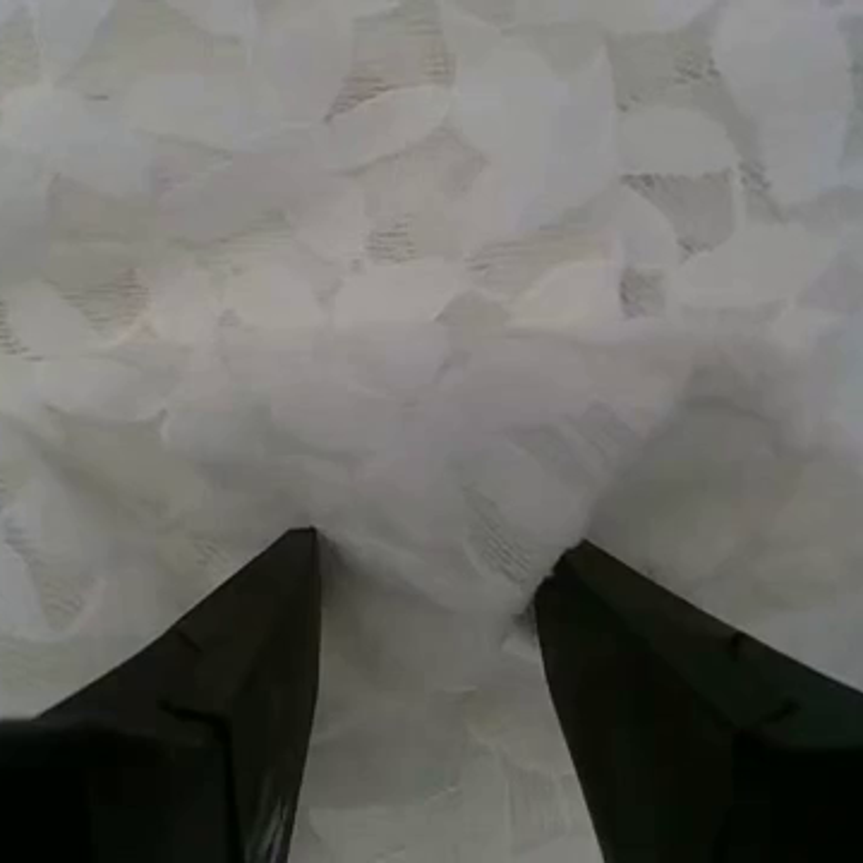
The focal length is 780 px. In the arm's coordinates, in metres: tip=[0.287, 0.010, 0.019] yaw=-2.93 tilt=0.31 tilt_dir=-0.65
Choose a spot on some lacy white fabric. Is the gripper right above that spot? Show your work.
Lacy white fabric: pixel (94, 286)
Where the gripper would land: (433, 544)
Offset right in the picture ≈ -0.058 m
Offset up in the picture ≈ 0.040 m
Picture right, in the arm's axes = (cos(yaw), sin(yaw)) = (cos(-2.93), sin(-2.93)) = (-0.978, -0.210)
Picture up, in the arm's axes = (-sin(yaw), cos(yaw)) = (0.210, -0.978)
Move = offset right × picture right + offset up × picture up = -0.058 × (-0.978, -0.210) + 0.040 × (0.210, -0.978) = (0.065, -0.027) m
New position = tip + move = (0.287, 0.010) + (0.065, -0.027) = (0.352, -0.017) m
Distance to move = √(0.065² + (-0.027)²) = 0.070 m
Lined up (within 0.02 m)? 0.070 ≥ 0.02, so no
